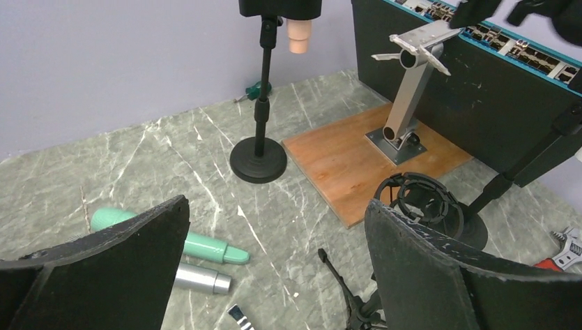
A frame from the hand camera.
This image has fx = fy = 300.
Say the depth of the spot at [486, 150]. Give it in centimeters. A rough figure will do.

Approximately 60 centimeters.

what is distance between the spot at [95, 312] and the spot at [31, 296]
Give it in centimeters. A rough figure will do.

That's roughly 2 centimeters.

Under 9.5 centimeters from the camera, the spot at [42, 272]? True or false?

True.

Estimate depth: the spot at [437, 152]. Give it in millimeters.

Roughly 648 millimeters.

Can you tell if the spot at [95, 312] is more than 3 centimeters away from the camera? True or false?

True.

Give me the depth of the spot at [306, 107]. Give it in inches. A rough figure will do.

About 28 inches from the camera.

